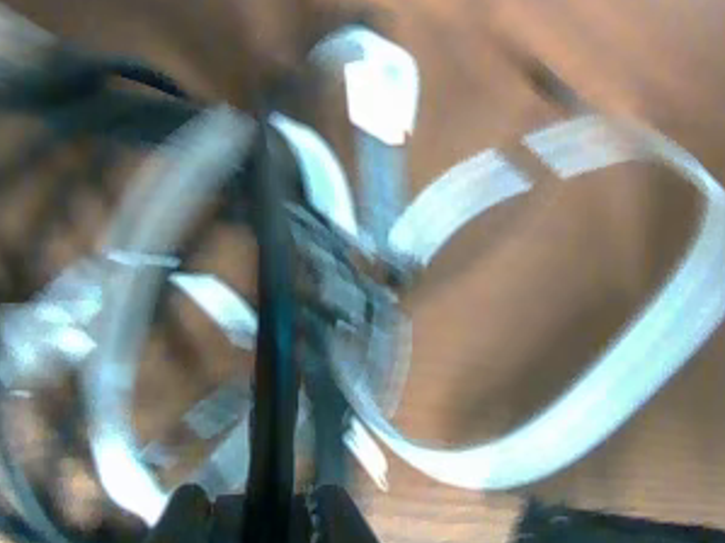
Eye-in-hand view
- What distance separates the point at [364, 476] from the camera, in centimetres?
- 25.5 centimetres
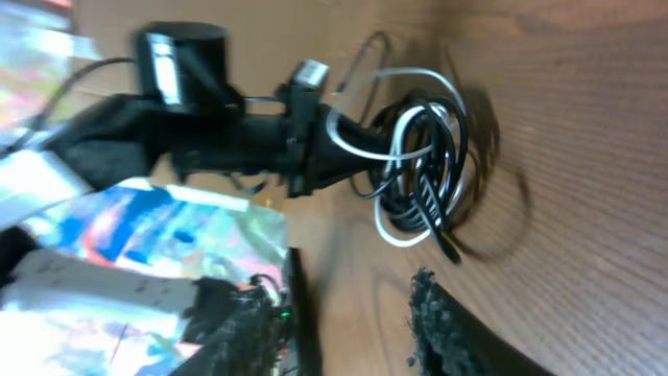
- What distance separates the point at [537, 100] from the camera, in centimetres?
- 17.8 centimetres
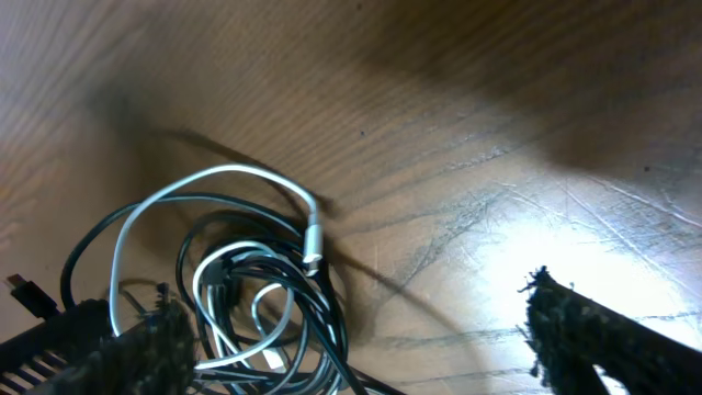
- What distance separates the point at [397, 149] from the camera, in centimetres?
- 15.9 centimetres
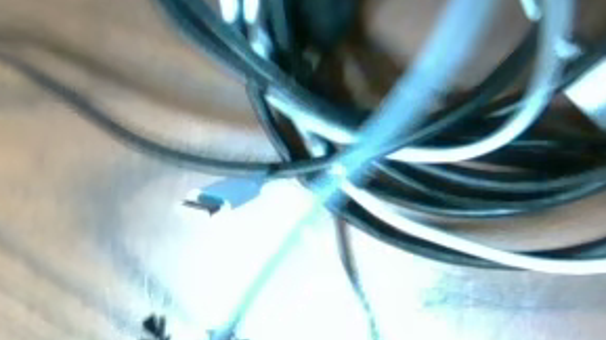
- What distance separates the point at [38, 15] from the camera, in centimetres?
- 22.5 centimetres
